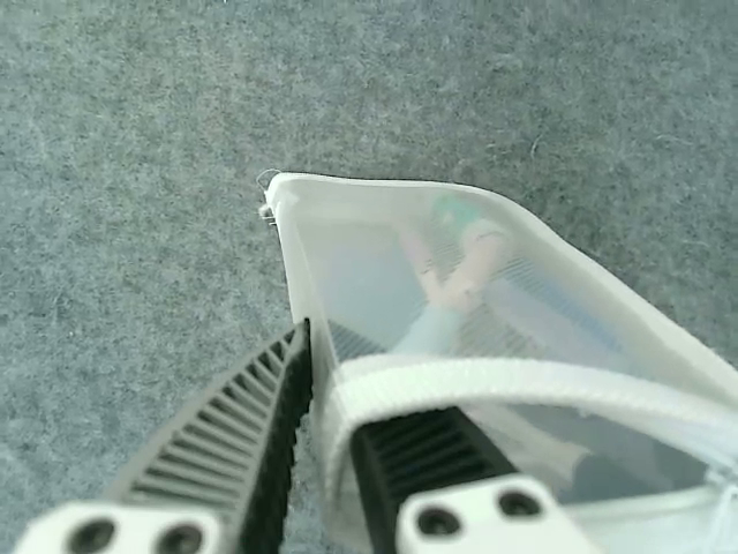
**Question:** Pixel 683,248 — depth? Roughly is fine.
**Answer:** Around 11 inches.

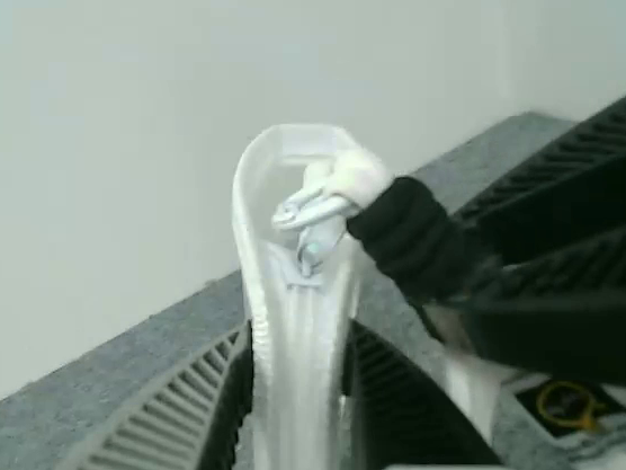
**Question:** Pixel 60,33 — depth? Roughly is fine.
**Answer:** Around 16 inches.

